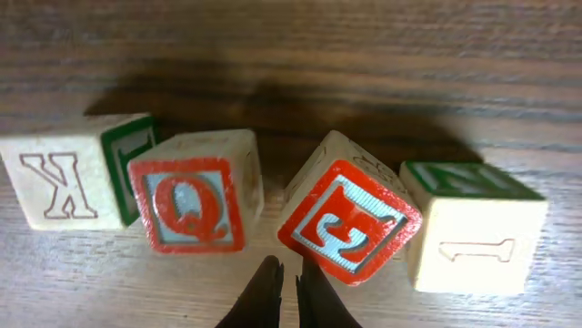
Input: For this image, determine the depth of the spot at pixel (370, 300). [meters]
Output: 0.126 m
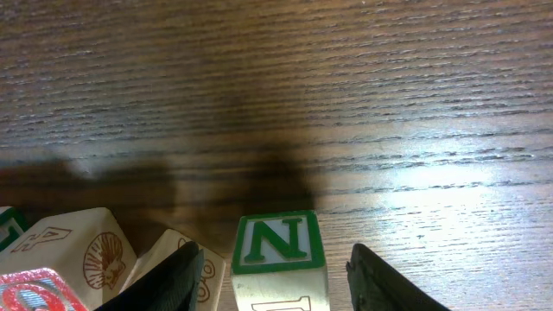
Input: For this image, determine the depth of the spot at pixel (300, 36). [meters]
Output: 0.084 m
